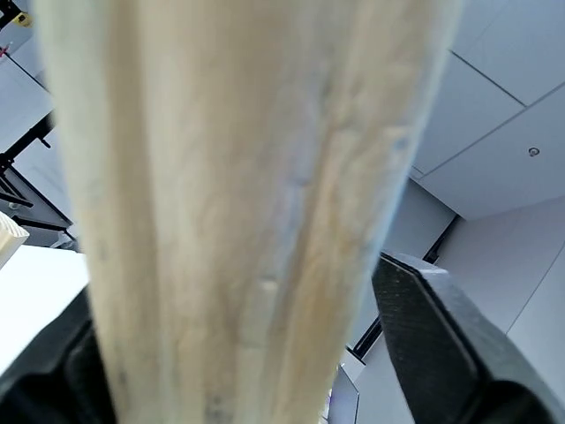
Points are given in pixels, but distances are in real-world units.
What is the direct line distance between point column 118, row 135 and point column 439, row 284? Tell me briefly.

roughly 7.6 cm

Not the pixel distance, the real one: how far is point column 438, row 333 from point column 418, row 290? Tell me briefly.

About 1.1 cm, straight-line.

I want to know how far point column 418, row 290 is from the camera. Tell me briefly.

6.7 cm or so.

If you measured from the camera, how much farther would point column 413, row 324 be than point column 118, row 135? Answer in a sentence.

I'd say 2.2 cm.

